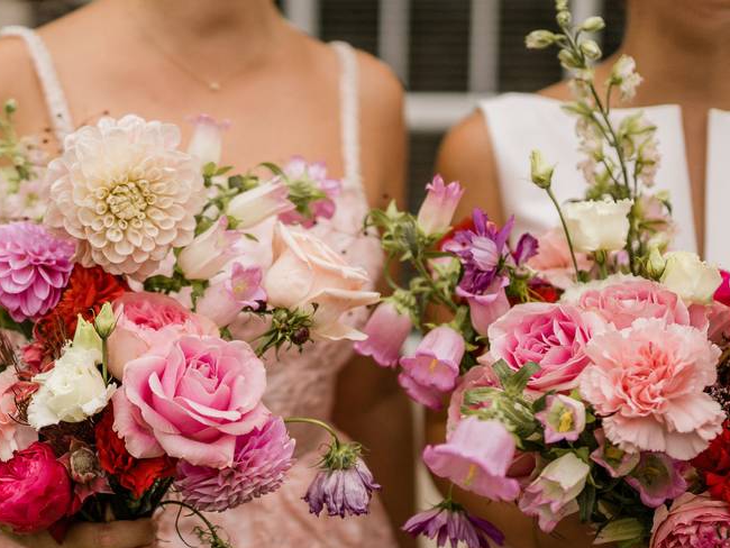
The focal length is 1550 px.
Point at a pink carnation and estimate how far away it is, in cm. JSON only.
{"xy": [654, 387], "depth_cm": 73.3}
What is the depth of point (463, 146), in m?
1.063
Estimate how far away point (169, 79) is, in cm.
105.5
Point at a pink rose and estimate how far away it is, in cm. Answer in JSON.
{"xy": [191, 400], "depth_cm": 73.6}
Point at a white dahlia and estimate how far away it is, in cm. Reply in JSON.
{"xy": [125, 193], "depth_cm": 76.4}
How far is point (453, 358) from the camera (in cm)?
81.5
